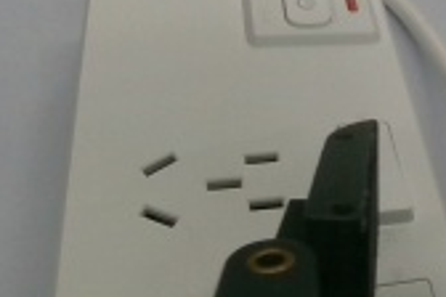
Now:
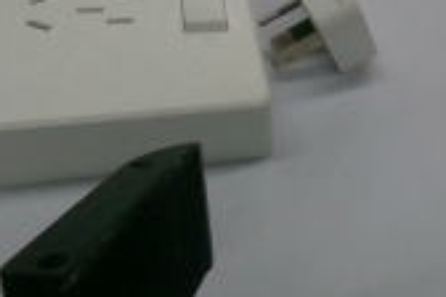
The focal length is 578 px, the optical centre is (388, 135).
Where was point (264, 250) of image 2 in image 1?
out of view
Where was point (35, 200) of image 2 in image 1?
out of view
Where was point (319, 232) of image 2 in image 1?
out of view
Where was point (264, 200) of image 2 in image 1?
out of view
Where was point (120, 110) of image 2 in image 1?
out of view
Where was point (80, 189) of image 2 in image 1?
out of view
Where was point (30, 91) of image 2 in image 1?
out of view
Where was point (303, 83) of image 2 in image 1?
out of view
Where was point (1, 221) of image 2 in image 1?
out of view
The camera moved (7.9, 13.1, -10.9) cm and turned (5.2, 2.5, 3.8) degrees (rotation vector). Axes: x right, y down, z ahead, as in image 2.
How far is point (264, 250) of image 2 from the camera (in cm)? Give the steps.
Match in image 1: out of view, so can't triangulate
Depth by eye ≈ 16.8 cm
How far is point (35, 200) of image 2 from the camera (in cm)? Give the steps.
Match in image 1: out of view, so can't triangulate
Depth by eye ≈ 16.5 cm
